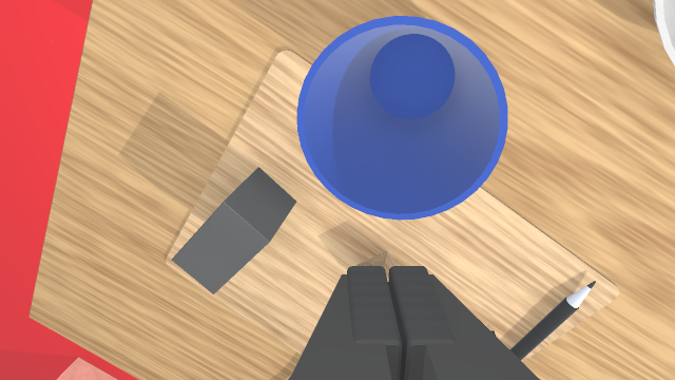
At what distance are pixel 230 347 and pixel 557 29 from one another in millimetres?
388

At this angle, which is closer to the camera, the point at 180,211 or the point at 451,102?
the point at 451,102

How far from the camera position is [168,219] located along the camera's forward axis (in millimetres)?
361

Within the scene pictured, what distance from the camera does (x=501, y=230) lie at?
295 millimetres

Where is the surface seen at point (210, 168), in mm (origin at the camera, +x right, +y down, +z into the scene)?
(-101, -17, 329)

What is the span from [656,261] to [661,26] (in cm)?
17.1

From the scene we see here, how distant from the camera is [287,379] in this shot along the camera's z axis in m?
0.419

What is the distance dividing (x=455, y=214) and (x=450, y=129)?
0.091 meters

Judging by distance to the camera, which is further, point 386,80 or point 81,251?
point 81,251

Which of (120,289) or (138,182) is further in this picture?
(120,289)

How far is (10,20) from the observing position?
4.376ft

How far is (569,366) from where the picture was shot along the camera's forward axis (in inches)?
13.26

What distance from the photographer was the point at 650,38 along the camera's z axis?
229mm

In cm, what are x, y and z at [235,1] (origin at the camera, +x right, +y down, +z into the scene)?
(-6.6, -12.3, 26.9)

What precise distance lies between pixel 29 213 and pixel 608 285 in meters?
2.030

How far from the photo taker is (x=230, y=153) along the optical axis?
31.6 centimetres

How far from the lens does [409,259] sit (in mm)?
322
